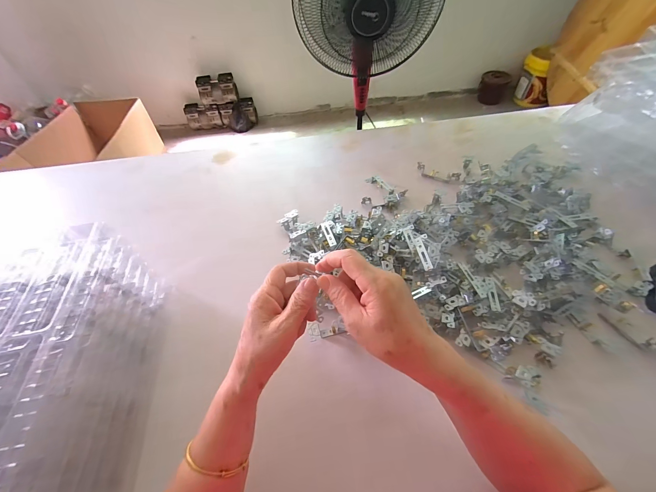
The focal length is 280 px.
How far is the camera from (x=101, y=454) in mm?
345

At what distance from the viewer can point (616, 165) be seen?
25.14 inches

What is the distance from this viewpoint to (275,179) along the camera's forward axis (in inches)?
29.79

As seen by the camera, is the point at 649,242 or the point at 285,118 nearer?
the point at 649,242

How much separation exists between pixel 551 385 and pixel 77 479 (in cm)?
61.6

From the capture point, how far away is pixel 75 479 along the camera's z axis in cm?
30.7

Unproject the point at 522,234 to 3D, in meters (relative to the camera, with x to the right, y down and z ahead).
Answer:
(0.394, -0.024, 0.573)

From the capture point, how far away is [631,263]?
1.674 feet

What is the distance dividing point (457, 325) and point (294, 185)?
513mm

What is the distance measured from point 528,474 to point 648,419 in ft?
0.932

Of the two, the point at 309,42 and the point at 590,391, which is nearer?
the point at 590,391

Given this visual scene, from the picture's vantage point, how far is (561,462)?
0.887 feet

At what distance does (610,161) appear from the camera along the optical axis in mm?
645

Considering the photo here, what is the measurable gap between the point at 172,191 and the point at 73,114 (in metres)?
2.021

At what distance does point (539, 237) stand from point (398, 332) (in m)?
0.450

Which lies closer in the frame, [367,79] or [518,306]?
[518,306]

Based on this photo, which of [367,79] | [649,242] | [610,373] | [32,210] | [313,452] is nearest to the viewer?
[313,452]

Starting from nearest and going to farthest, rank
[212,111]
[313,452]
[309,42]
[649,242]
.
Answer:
[313,452] < [649,242] < [309,42] < [212,111]

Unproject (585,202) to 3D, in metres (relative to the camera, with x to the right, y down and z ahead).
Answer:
(0.549, -0.094, 0.604)

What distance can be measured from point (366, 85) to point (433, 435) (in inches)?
45.63

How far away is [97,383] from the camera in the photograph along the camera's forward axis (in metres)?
0.354

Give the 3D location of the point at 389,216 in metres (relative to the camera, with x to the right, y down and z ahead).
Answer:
(0.135, -0.066, 0.624)

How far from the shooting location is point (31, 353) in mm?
327
